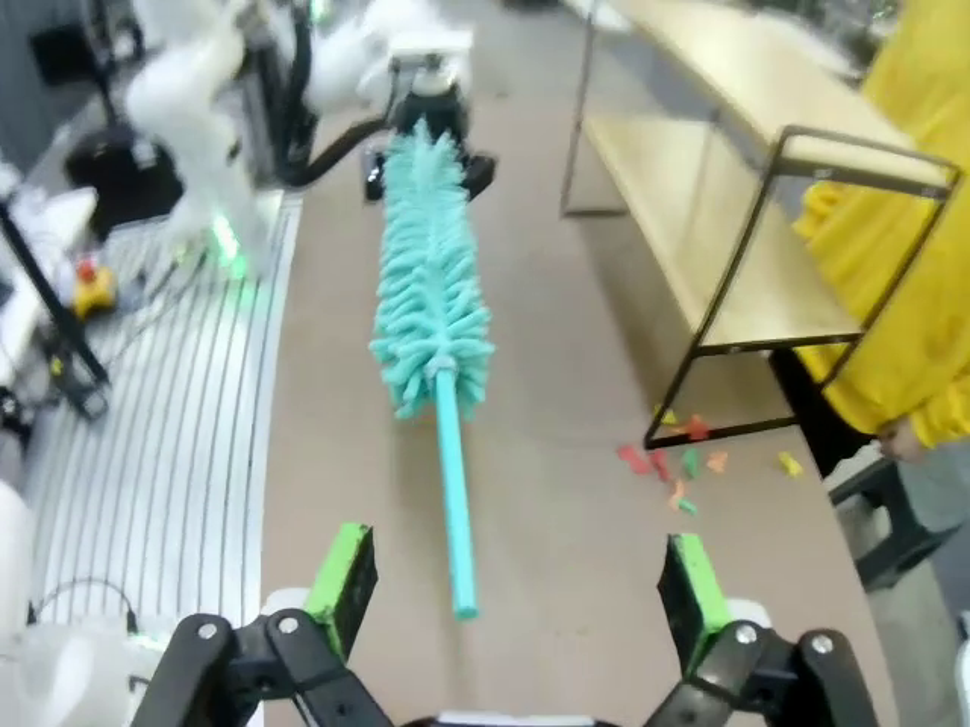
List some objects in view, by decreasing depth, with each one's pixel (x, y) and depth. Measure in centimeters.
1. gray plastic stool: [908, 542]; 93.8 cm
2. yellow toy: [94, 290]; 80.6 cm
3. wooden shelf rack: [697, 193]; 56.1 cm
4. green paper scrap: [690, 458]; 54.4 cm

